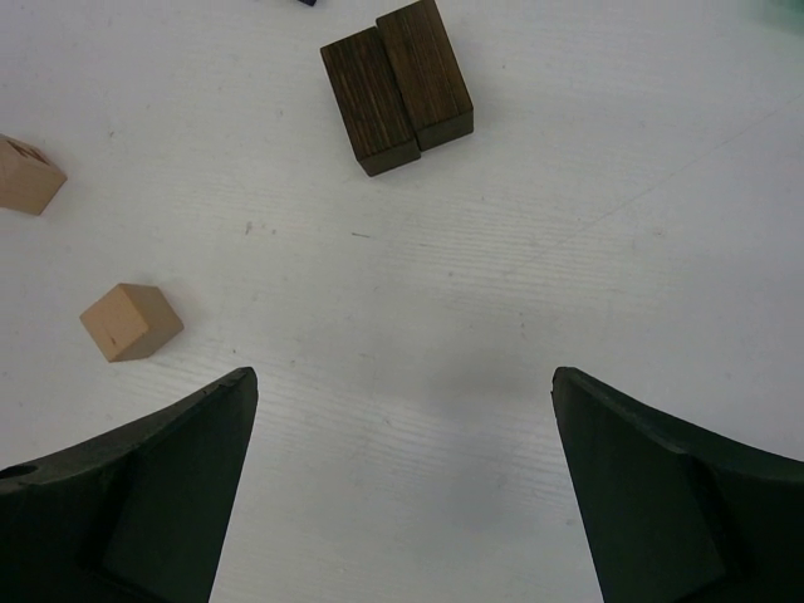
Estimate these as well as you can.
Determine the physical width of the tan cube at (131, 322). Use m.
0.040 m
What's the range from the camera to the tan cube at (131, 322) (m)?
0.244 m
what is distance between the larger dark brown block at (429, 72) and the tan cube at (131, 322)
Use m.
0.188 m
